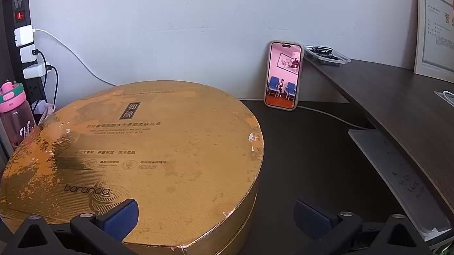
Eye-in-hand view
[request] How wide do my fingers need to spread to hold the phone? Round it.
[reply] I'd put it at 3 inches.
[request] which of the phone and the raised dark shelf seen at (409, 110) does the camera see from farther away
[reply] That's the phone.
